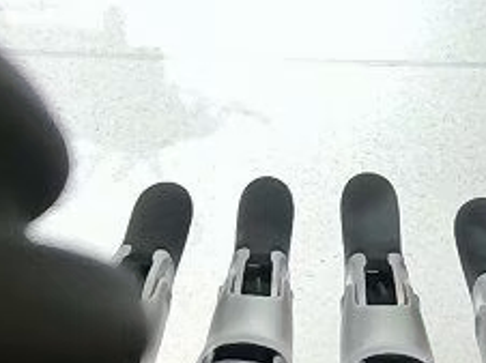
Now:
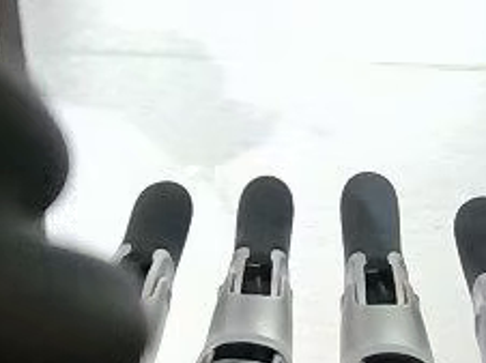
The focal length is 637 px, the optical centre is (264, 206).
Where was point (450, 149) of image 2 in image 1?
[374, 143]
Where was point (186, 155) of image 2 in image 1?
[108, 157]
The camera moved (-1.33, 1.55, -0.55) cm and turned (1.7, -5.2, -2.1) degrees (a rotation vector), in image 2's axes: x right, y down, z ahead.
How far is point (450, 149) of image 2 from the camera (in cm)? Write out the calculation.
Match in image 1: (374, 143)
Lens distortion: small
With the camera's turn undone = (374, 143) rotated by (-1.7, 5.2, 2.1) degrees = (436, 166)
Disparity in y = 166 - 149 = 17 px
Pixels from centre = 166 - 206 = -40 px
Depth = (focal length × move down - pixels from centre × move ahead) / disparity = (637 × 1.55 - (-40) × (-0.55)) / 17 = (987.35 - 22) / 17 = 965.35 / 17 = 56.8 cm
